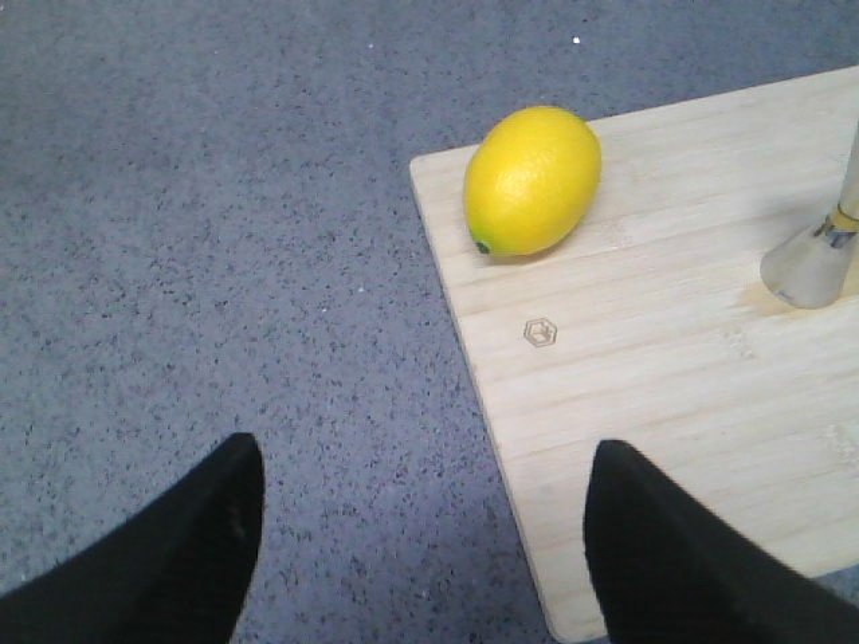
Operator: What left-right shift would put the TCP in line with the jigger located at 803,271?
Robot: right by 8in
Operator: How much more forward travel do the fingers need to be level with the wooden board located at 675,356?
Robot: approx. 8in
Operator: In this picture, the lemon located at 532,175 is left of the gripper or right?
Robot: right
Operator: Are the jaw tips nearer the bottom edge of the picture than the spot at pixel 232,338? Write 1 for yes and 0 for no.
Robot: 1
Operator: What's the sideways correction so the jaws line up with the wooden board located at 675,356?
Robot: right by 5in
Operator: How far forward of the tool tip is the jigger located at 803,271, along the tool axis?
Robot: approx. 9in
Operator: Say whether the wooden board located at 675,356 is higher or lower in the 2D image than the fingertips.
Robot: higher
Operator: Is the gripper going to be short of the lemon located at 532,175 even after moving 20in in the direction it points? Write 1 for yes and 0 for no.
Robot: 0
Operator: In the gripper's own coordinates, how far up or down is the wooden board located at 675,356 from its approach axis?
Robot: down by 3in
